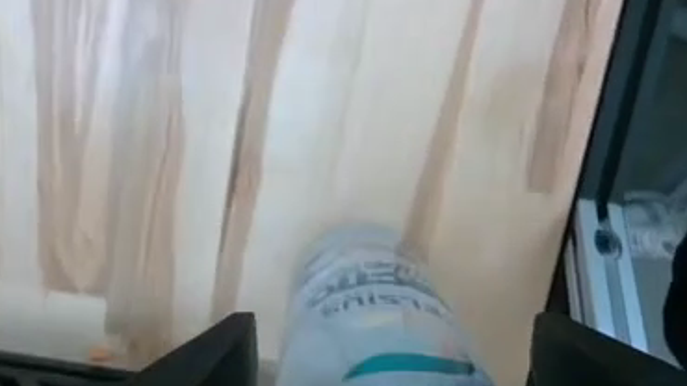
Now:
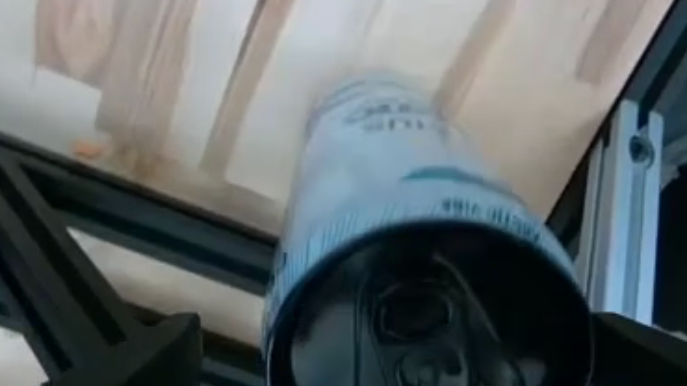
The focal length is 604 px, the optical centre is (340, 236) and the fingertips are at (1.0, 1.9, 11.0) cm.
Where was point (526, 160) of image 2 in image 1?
[501, 278]
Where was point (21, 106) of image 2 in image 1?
[37, 328]
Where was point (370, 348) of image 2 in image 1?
out of view
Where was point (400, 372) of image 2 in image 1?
out of view
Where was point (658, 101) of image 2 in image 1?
[612, 190]
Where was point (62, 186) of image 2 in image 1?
out of view
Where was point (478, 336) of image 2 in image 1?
out of view
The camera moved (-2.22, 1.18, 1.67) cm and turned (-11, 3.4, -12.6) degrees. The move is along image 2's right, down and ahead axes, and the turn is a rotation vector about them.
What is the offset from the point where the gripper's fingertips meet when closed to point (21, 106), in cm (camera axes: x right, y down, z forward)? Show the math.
In image 1: (37, 328)
Lens distortion: small
With the camera's turn undone = (37, 328) rotated by (11, -3.4, 12.6) degrees = (-10, 139)
Disparity in y = 139 − 106 = 33 px
Pixels from centre = 139 − 236 = -97 px
Depth = (focal length × move down − pixels from centre × move ahead) ÷ disparity = (604 × 1.18 − (-97) × 1.67) ÷ 33 = (712.72 − (-161.99)) ÷ 33 = 874.71 ÷ 33 = 26.5 cm
Right of the camera = (x − centre x) × depth ÷ focal length = (21 − 340) × 26.5 ÷ 604 = -14.0 cm
Down from the camera = (y − centre y) × depth ÷ focal length = (106 − 236) × 26.5 ÷ 604 = -5.7 cm
Offset = (right, down, depth) − fingertips = (-14.0, -5.7, 26.5) − (1.0, 1.9, 11.0) = (-15.0, -7.6, 15.5) cm
Would the fingertips close on that exact spot? no
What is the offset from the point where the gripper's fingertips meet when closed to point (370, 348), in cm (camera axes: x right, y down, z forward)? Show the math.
In image 1: out of view, so can't triangulate
Depth by eye ≈ 11.5 cm
Right of the camera = (x − centre x) × depth ÷ focal length = (370 − 340) × 11.5 ÷ 604 = 0.6 cm
Down from the camera = (y − centre y) × depth ÷ focal length = (348 − 236) × 11.5 ÷ 604 = 2.1 cm
Offset = (right, down, depth) − fingertips = (0.6, 2.1, 11.5) − (1.0, 1.9, 11.0) = (-0.4, 0.2, 0.5) cm
Would the fingertips close on that exact spot? yes
